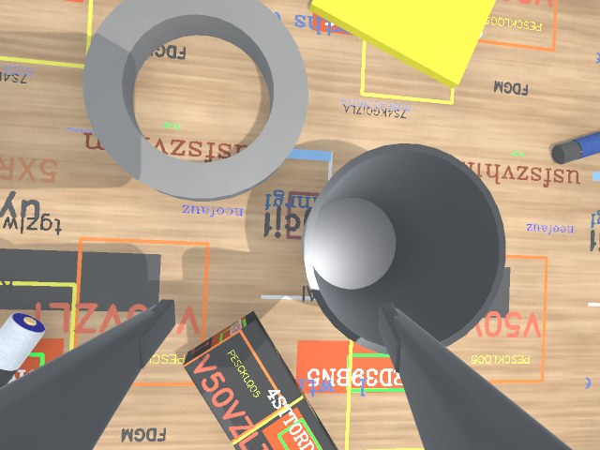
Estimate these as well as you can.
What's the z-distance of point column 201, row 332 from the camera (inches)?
9.6 in.
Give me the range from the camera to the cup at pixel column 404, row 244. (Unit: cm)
24.9 cm.
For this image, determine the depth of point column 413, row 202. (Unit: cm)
22.5 cm.
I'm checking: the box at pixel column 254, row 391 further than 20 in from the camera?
No.
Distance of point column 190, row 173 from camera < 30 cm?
Yes.
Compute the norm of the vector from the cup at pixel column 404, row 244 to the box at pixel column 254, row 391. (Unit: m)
0.115 m.
